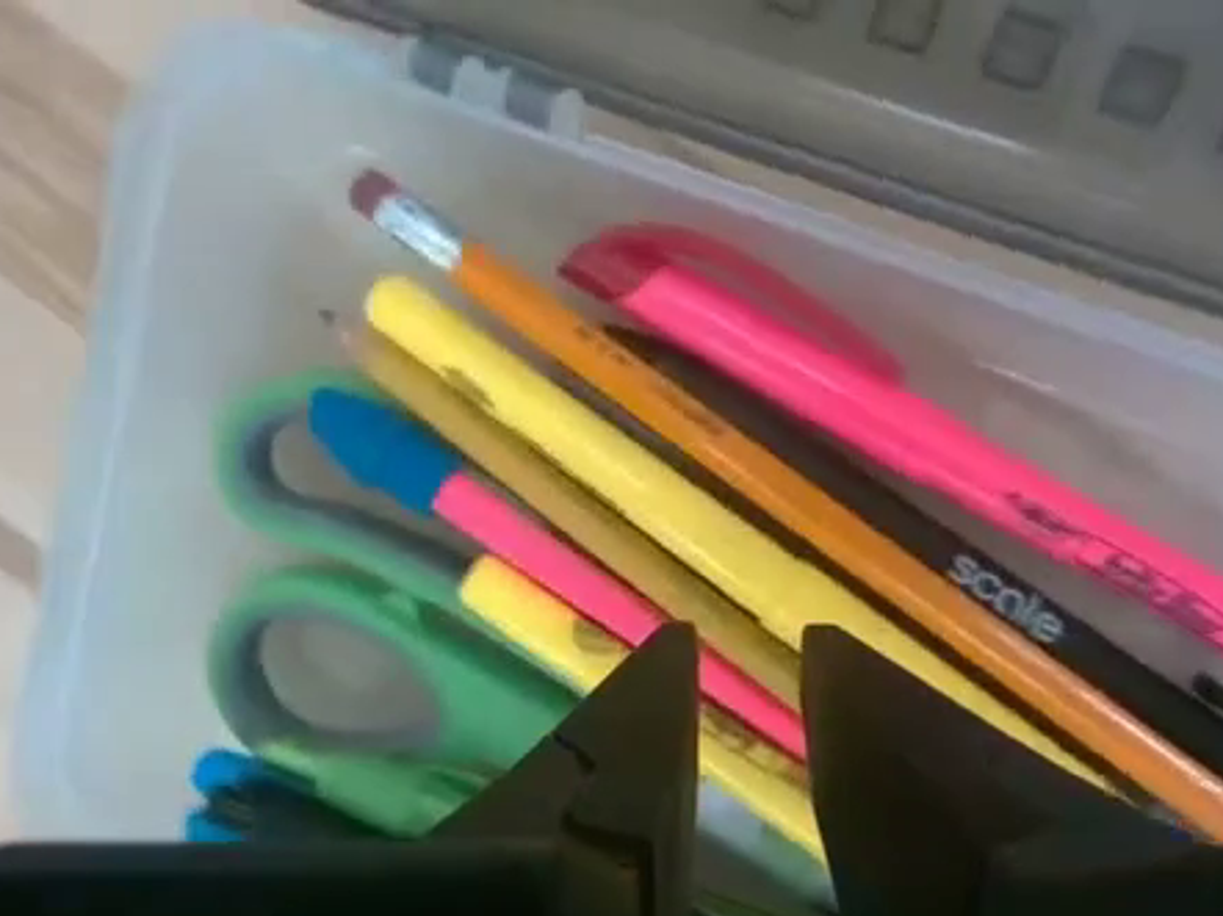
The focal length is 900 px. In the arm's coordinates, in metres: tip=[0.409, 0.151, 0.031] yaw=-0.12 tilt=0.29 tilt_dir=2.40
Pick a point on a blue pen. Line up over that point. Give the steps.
Blue pen: at (374, 444)
Going straight down, the gripper lands at: (777, 588)
Offset right in the picture ≈ -0.071 m
Offset up in the picture ≈ 0.019 m
Picture right, in the arm's axes = (cos(yaw), sin(yaw)) = (cos(-0.12), sin(-0.12)) = (0.993, -0.120)
Picture up, in the arm's axes = (-sin(yaw), cos(yaw)) = (0.120, 0.993)
Move = offset right × picture right + offset up × picture up = -0.071 × (0.993, -0.120) + 0.019 × (0.120, 0.993) = (-0.068, 0.027) m
Target = tip + move = (0.409, 0.151) + (-0.068, 0.027) = (0.341, 0.178) m
Length of the move = √((-0.068)² + 0.027²) = 0.073 m
Lined up to begin with (within 0.02 m)? 0.073 ≥ 0.02, so no
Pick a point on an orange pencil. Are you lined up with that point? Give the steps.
Orange pencil: at (690, 419)
Going straight down, the gripper lands at: (777, 588)
Offset right in the picture ≈ -0.015 m
Offset up in the picture ≈ 0.024 m
Picture right, in the arm's axes = (cos(yaw), sin(yaw)) = (cos(-0.12), sin(-0.12)) = (0.993, -0.120)
Picture up, in the arm's axes = (-sin(yaw), cos(yaw)) = (0.120, 0.993)
Move = offset right × picture right + offset up × picture up = -0.015 × (0.993, -0.120) + 0.024 × (0.120, 0.993) = (-0.012, 0.026) m
Target = tip + move = (0.409, 0.151) + (-0.012, 0.026) = (0.397, 0.177) m
Length of the move = √((-0.012)² + 0.026²) = 0.029 m
Lined up (within 0.02 m)? 0.029 ≥ 0.02, so no
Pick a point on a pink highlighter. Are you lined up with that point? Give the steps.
Pink highlighter: at (972, 474)
Going straight down, the gripper lands at: (777, 588)
Offset right in the picture ≈ 0.027 m
Offset up in the picture ≈ 0.017 m
Picture right, in the arm's axes = (cos(yaw), sin(yaw)) = (cos(-0.12), sin(-0.12)) = (0.993, -0.120)
Picture up, in the arm's axes = (-sin(yaw), cos(yaw)) = (0.120, 0.993)
Move = offset right × picture right + offset up × picture up = 0.027 × (0.993, -0.120) + 0.017 × (0.120, 0.993) = (0.029, 0.014) m
Target = tip + move = (0.409, 0.151) + (0.029, 0.014) = (0.438, 0.165) m
Length of the move = √(0.029² + 0.014²) = 0.032 m
Lined up (within 0.02 m)? 0.032 ≥ 0.02, so no
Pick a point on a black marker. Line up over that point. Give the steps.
Black marker: at (1074, 651)
Going straight down, the gripper lands at: (777, 588)
Offset right in the picture ≈ 0.043 m
Offset up in the picture ≈ -0.009 m
Picture right, in the arm's axes = (cos(yaw), sin(yaw)) = (cos(-0.12), sin(-0.12)) = (0.993, -0.120)
Picture up, in the arm's axes = (-sin(yaw), cos(yaw)) = (0.120, 0.993)
Move = offset right × picture right + offset up × picture up = 0.043 × (0.993, -0.120) + (-0.009) × (0.120, 0.993) = (0.042, -0.014) m
Target = tip + move = (0.409, 0.151) + (0.042, -0.014) = (0.451, 0.137) m
Length of the move = √(0.042² + (-0.014)²) = 0.044 m
Lined up to begin with (within 0.02 m)? 0.044 ≥ 0.02, so no
